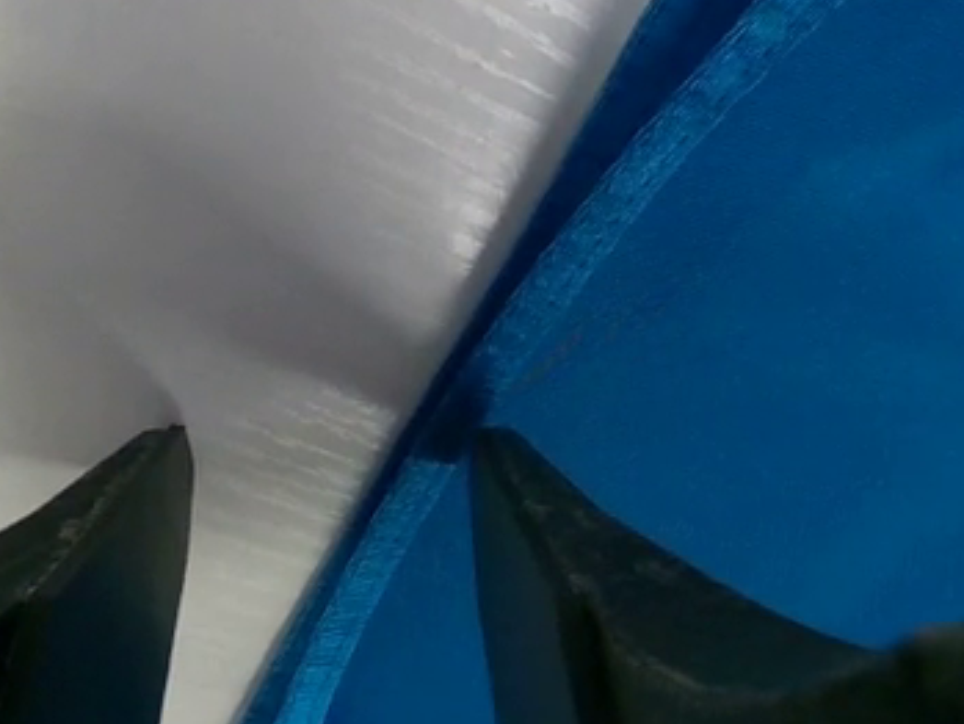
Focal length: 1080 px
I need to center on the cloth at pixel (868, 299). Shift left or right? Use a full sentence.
To grasp the cloth at pixel (868, 299), the jaws have to slide right.
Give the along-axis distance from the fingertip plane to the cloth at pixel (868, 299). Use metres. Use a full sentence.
Moving straight along its axis, the tool tip reaches the level of the cloth at pixel (868, 299) after 0.018 m.
